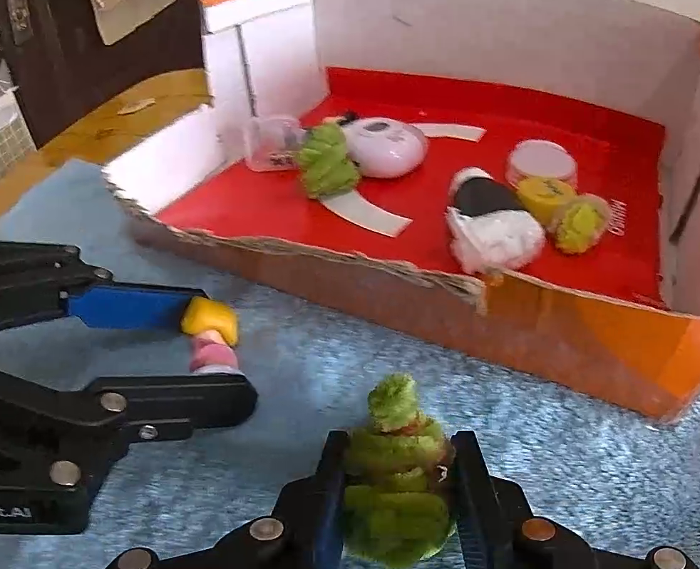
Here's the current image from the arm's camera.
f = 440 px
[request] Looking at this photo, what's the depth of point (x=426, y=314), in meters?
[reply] 0.141m or so.
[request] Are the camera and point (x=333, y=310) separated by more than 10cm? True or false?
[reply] true
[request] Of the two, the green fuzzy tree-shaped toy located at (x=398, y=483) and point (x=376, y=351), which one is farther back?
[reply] My answer is point (x=376, y=351).
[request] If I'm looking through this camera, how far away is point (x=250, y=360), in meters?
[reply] 0.162m, roughly.
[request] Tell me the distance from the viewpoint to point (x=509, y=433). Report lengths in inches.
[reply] It's 5.0in away.
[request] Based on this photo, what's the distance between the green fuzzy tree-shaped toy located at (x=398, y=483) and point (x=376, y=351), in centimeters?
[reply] Approximately 6.8cm.
